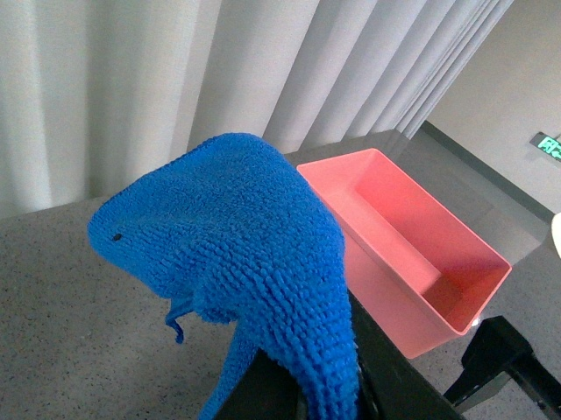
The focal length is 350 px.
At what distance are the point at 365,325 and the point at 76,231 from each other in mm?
487

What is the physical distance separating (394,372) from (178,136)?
1.692ft

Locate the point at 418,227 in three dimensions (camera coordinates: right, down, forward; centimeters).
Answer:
(27.3, 2.2, 68.9)

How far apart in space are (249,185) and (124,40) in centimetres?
38.7

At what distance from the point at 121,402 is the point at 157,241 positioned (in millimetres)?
315

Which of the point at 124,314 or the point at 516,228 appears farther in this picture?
the point at 516,228

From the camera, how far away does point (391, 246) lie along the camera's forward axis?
687mm

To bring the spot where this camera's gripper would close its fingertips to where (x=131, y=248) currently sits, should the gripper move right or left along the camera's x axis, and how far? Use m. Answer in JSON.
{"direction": "left", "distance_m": 0.057}

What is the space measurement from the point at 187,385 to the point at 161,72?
1.199ft

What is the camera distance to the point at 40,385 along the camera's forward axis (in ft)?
1.072

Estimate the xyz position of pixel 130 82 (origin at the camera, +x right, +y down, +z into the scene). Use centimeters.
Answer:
(-19.1, -17.0, 44.2)

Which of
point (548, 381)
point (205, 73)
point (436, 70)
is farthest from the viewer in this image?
point (436, 70)

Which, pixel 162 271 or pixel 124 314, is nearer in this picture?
pixel 162 271

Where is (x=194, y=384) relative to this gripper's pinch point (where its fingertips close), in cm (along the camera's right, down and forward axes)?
(-10.2, 16.2, 27.6)

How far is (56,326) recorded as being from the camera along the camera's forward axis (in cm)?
36.9

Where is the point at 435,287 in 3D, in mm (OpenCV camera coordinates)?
(285, 132, 641)

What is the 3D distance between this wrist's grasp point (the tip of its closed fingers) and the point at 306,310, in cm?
3.4

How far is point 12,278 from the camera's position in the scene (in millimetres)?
390

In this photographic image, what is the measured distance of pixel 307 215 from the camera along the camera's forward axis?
0.306ft

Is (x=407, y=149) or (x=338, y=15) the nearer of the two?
(x=338, y=15)

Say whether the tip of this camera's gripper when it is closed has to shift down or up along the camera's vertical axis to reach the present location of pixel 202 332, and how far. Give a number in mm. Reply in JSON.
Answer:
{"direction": "down", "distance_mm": 120}

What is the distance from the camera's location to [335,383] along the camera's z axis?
0.061 metres

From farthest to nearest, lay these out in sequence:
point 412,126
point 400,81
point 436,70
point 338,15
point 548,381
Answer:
point 412,126
point 436,70
point 400,81
point 338,15
point 548,381

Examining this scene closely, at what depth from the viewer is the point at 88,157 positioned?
49.1cm

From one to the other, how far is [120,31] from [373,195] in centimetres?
54.8

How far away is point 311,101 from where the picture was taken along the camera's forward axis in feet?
2.432

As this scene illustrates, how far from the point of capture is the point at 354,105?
2.930 ft
